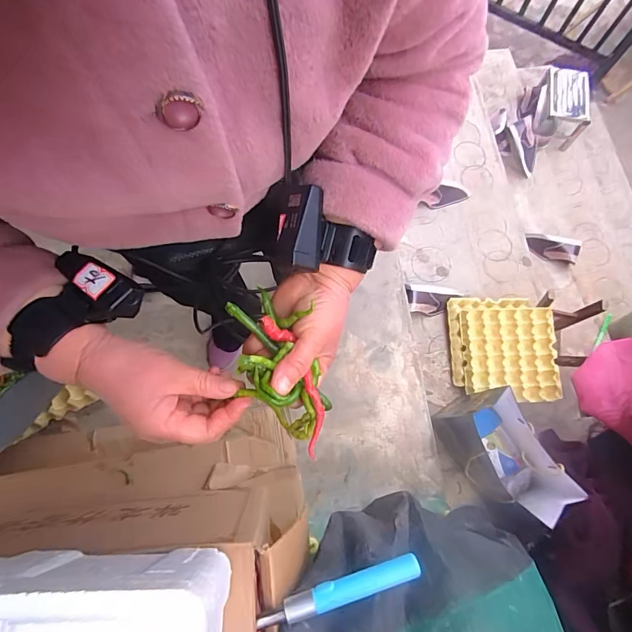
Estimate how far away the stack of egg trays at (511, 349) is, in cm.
131.0
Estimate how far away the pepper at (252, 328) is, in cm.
34.0
